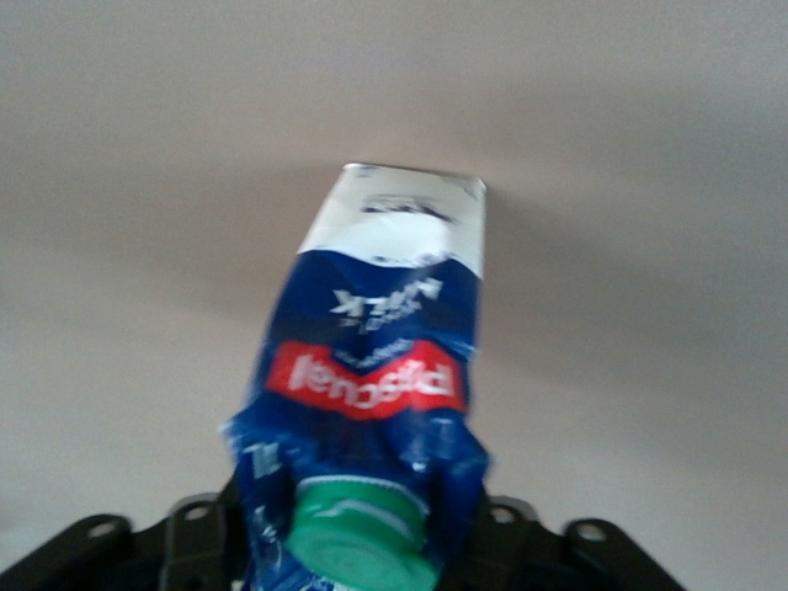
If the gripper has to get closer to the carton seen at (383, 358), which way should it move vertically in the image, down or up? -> Up
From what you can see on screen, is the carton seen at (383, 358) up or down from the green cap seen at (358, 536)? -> Up
